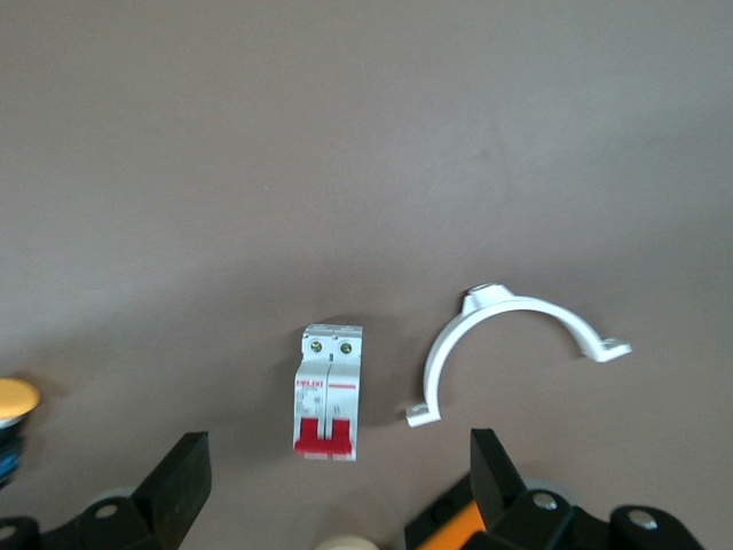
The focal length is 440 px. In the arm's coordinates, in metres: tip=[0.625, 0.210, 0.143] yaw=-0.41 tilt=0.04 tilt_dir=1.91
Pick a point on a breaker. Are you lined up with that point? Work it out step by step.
Breaker: at (326, 377)
Going straight down, the gripper lands at: (354, 363)
Offset right in the image: about -0.015 m
Offset up in the image: about -0.004 m
Image right, in the arm's axes = (cos(yaw), sin(yaw)) = (cos(-0.41), sin(-0.41)) = (0.917, -0.399)
Image up, in the arm's axes = (-sin(yaw), cos(yaw)) = (0.399, 0.917)
Move = offset right * image right + offset up * image up = -0.015 * (0.917, -0.399) + (-0.004) * (0.399, 0.917) = (-0.015, 0.002) m
Target = tip + move = (0.625, 0.210) + (-0.015, 0.002) = (0.610, 0.212) m
Length of the move = sqrt((-0.015)^2 + 0.002^2) = 0.015 m
Lined up (within 0.02 m)? 0.015 < 0.02, so yes
